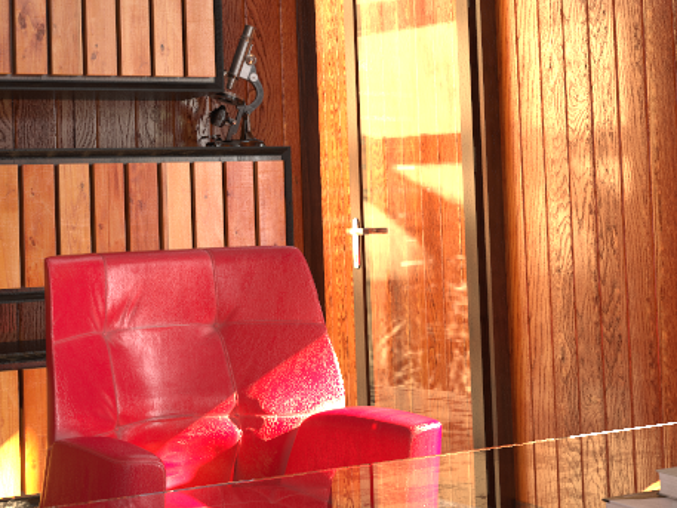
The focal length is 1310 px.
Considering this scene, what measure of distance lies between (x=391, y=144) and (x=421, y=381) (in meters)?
0.85

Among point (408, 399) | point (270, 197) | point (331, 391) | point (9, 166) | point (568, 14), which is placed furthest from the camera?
point (408, 399)

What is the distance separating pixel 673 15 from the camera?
3654mm

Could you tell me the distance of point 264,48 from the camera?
13.0 ft

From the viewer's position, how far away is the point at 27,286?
3294 millimetres

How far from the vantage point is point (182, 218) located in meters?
3.50

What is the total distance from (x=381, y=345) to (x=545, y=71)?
1.24 metres

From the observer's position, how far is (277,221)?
3634 millimetres

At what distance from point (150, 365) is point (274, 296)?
0.29 meters

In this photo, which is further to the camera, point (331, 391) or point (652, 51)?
point (652, 51)

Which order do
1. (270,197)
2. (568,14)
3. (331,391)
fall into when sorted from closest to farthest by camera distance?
(331,391), (270,197), (568,14)

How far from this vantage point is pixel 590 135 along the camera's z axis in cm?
399

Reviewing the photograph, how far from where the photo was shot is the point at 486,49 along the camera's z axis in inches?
171

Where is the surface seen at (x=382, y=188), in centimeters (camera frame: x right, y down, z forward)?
(16, -24, 479)

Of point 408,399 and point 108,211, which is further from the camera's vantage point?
point 408,399

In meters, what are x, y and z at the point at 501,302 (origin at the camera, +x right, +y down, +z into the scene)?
(0.53, 0.16, 4.39)

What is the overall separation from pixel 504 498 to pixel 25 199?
6.04 ft

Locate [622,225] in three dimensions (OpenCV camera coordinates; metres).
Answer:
(0.83, -0.09, 3.89)

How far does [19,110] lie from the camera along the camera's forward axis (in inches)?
141

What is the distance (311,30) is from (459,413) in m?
1.42

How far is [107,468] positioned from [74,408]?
346 mm

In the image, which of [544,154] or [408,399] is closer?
[544,154]

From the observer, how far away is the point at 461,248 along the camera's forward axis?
4497 millimetres
